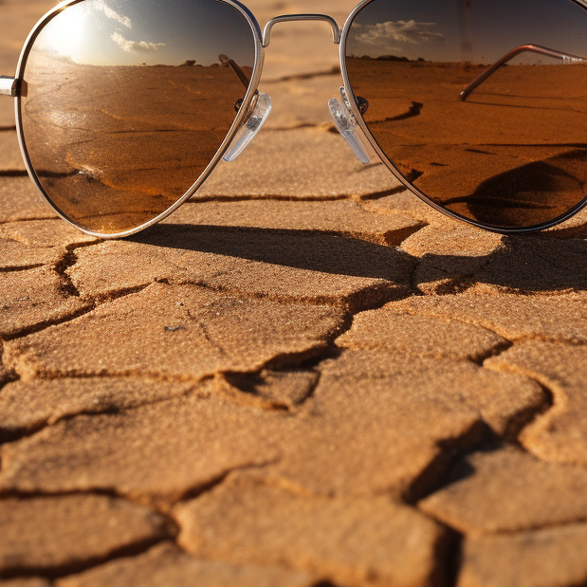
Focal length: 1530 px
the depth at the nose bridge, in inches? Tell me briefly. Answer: Approximately 12.8in.
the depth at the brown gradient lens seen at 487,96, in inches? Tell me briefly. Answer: Approximately 13.2in.
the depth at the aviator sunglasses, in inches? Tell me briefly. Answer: Approximately 13.2in.
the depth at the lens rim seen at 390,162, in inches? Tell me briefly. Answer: Approximately 13.3in.
